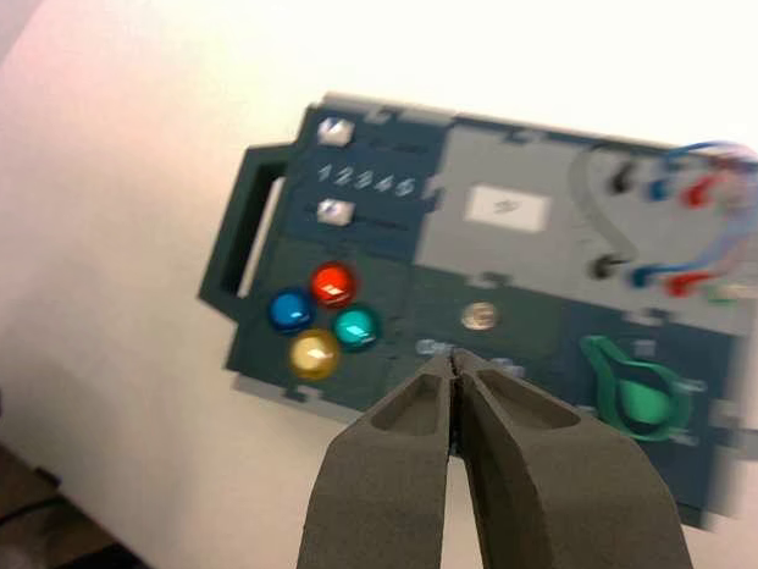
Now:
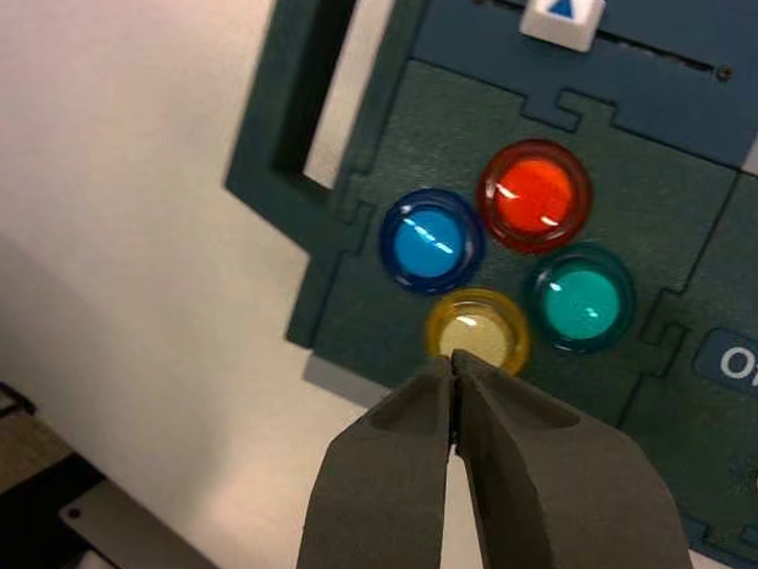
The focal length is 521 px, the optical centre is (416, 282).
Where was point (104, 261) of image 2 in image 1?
[122, 371]
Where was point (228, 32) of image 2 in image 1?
[206, 235]
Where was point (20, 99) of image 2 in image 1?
[82, 281]
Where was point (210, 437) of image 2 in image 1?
[182, 482]
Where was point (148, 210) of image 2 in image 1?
[153, 336]
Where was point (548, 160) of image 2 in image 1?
[337, 268]
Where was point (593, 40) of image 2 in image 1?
[350, 220]
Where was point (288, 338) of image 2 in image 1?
[226, 367]
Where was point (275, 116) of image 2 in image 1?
[222, 264]
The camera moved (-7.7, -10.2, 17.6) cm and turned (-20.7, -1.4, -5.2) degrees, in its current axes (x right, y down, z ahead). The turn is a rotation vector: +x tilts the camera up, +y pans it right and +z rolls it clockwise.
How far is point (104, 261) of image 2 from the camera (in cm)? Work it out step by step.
In image 1: (122, 371)
Lens distortion: small
Without the rotation = (122, 371) rotated by (20.7, 1.4, 5.2) degrees = (137, 154)
Disparity in y = 154 - 261 = -107 px
Pixels from centre = 154 - 282 = -128 px
Depth = (focal length * move down - pixels from centre * move ahead) / disparity = (521 * (-10.2) - (-128) * 17.6) / (-107) = (-5314.2 - (-2252.8)) / (-107) = -3061.4 / (-107) = 28.6 cm
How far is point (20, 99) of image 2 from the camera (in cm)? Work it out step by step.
In image 1: (82, 281)
Lens distortion: small
Without the rotation = (82, 281) rotated by (20.7, 1.4, 5.2) degrees = (84, 53)
Disparity in x = 84 - 20 = 64 px
Pixels from centre = 84 - 416 = -332 px
Depth = (focal length * move right - pixels from centre * move ahead) / disparity = (521 * (-7.7) - (-332) * 17.6) / 64 = (-4011.7 - (-5843.2)) / 64 = 1831.5 / 64 = 28.6 cm
